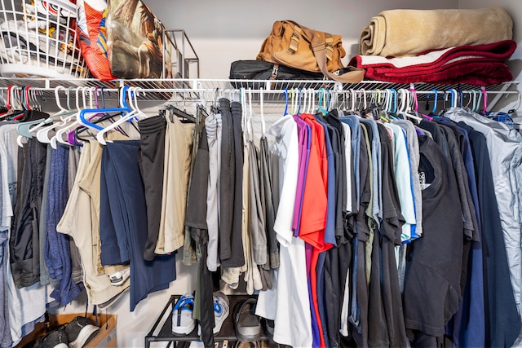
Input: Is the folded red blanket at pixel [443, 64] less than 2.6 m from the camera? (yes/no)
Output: Yes
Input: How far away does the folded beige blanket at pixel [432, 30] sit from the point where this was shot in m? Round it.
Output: 1.12 m
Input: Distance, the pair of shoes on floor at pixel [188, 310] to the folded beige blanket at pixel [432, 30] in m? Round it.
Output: 1.49 m
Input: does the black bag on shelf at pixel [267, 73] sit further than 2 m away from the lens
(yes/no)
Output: No
